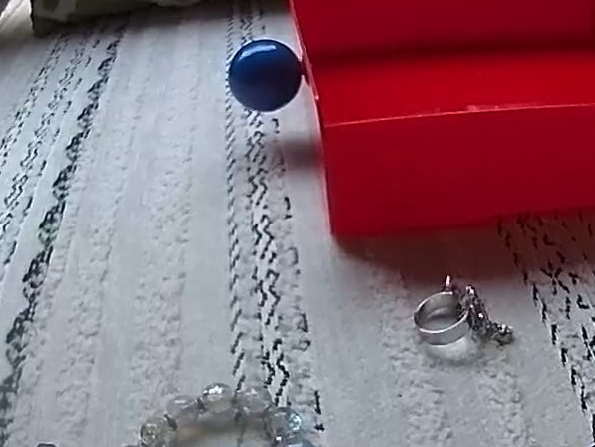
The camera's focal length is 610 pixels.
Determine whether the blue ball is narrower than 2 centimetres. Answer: No.
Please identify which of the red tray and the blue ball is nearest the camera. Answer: The blue ball.
